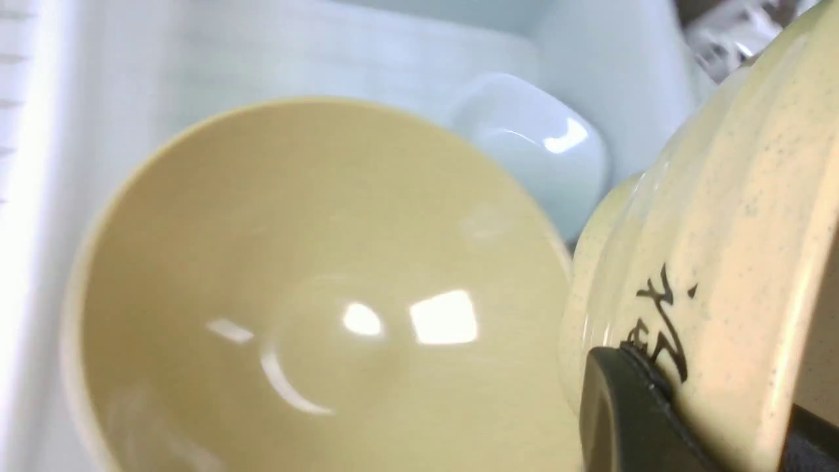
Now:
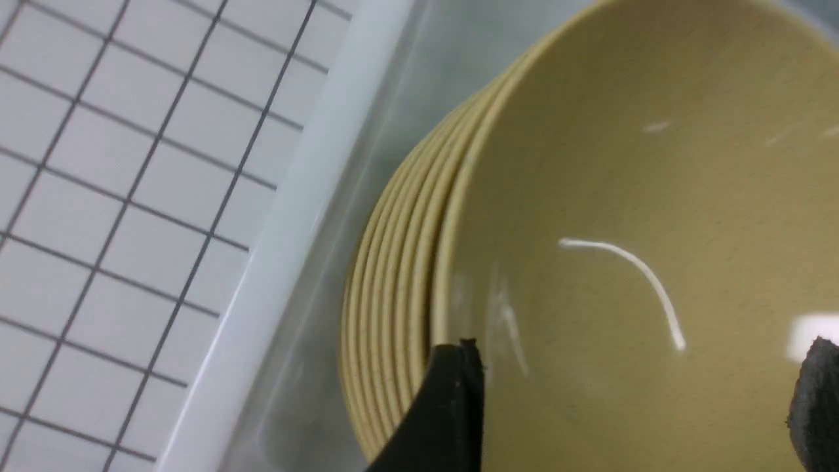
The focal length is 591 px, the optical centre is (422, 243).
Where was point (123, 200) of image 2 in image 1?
out of view
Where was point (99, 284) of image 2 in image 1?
out of view
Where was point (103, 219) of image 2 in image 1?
out of view
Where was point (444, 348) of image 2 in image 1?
on the gripper
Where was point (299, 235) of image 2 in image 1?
[4, 368]
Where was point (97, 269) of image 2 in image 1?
out of view
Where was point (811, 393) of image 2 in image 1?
on the gripper
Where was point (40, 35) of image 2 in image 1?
out of view
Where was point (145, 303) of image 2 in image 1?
out of view
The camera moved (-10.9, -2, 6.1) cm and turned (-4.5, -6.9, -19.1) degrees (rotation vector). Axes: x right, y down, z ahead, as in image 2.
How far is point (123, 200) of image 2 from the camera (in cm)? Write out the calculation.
Match in image 1: out of view, so can't triangulate
Estimated depth ~ 29.6 cm
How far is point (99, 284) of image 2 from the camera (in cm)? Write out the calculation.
Match in image 1: out of view, so can't triangulate
Estimated depth ~ 29.2 cm
